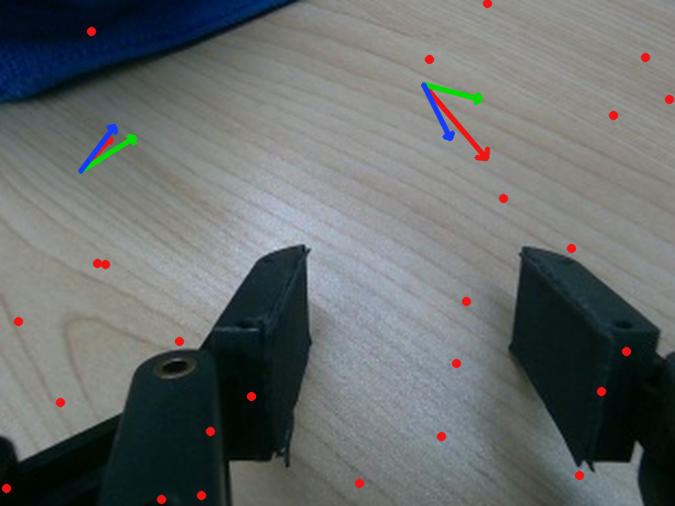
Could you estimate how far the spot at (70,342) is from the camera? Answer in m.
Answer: 0.114 m
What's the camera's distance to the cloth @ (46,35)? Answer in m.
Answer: 0.150 m
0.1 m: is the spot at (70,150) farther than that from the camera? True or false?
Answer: true
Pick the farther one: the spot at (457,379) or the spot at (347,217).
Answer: the spot at (347,217)
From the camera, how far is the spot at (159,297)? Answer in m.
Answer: 0.118 m
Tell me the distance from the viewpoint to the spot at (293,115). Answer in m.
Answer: 0.142 m
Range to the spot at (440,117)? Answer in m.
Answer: 0.138 m
